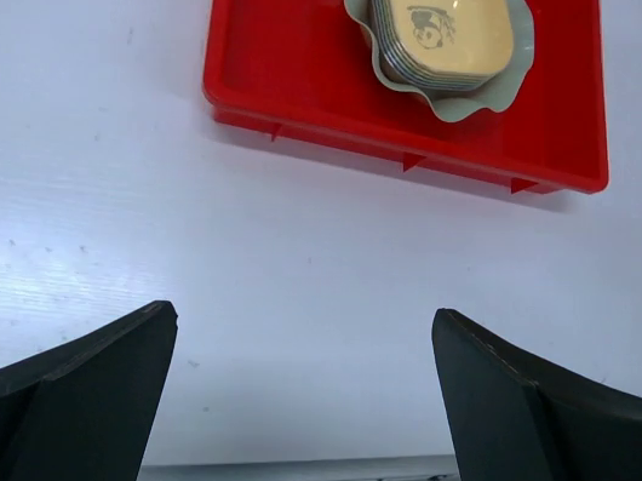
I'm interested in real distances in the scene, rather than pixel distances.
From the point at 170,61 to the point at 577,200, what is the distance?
0.504 m

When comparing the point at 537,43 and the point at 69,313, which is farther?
the point at 537,43

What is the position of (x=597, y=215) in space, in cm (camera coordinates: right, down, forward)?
(35.7, -3.3, 61.2)

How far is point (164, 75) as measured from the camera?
44.1 cm

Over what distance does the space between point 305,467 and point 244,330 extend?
0.453 ft

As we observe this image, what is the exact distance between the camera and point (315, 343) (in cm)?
44.7

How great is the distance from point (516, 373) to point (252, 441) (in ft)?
1.209

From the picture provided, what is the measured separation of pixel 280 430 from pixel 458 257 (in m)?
0.262

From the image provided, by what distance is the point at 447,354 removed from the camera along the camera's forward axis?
0.130 metres

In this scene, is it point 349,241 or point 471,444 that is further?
point 349,241

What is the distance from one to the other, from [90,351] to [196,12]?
44.4cm

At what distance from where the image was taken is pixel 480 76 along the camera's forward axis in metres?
0.492

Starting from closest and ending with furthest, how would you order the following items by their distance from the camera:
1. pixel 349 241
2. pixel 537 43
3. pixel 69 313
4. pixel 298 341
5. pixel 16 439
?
pixel 16 439
pixel 69 313
pixel 298 341
pixel 349 241
pixel 537 43

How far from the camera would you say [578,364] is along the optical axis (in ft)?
1.825

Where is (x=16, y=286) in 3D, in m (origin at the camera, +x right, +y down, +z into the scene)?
(-0.239, 0.036, 0.368)

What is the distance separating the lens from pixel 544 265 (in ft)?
1.850

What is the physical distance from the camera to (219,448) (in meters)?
0.400

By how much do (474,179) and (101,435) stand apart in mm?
512

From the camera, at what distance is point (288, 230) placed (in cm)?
45.8

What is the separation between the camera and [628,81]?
681mm

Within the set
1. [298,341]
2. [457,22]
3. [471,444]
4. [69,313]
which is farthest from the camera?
[457,22]

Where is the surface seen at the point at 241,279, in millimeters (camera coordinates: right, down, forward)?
(-72, 35, 433)

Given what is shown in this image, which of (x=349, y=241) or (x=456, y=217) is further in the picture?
(x=456, y=217)
